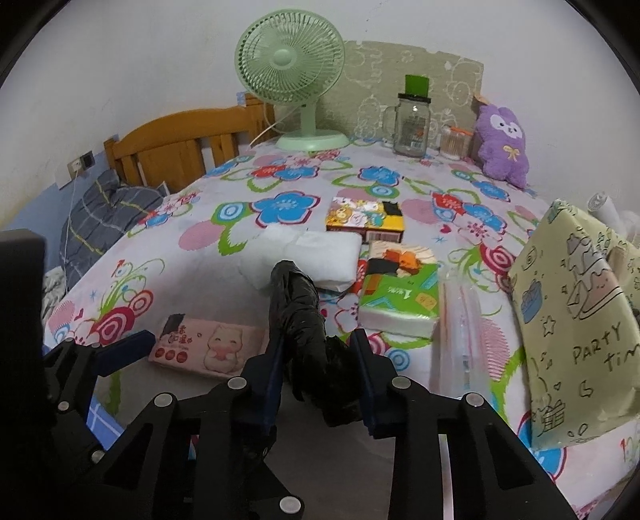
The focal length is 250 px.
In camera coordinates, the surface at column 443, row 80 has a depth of 404mm.
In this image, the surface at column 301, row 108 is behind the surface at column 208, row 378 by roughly 327mm.
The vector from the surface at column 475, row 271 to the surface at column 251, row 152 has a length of 508mm.
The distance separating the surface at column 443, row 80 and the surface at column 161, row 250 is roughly 682mm.
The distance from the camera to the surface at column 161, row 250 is 238mm.
